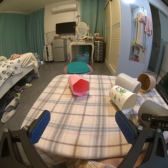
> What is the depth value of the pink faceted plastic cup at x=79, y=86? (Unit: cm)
Roughly 27.3 centimeters from the viewpoint.
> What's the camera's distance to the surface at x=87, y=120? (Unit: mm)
Somewhere near 201 millimeters.
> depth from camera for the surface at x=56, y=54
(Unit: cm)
243.9 centimeters, roughly.
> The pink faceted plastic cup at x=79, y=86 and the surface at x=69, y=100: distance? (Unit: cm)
I'd say 6.1 centimeters.
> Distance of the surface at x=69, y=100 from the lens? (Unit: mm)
Around 271 millimeters.
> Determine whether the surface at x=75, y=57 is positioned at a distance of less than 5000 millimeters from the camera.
yes
